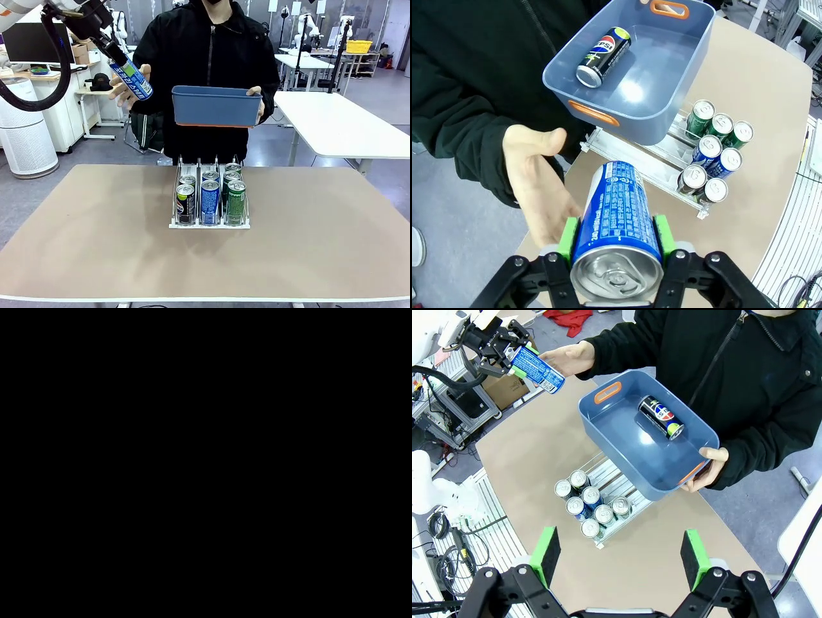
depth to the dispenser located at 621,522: 73.3 cm
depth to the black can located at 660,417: 51.8 cm
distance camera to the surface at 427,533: 158.0 cm
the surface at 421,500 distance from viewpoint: 60.7 cm
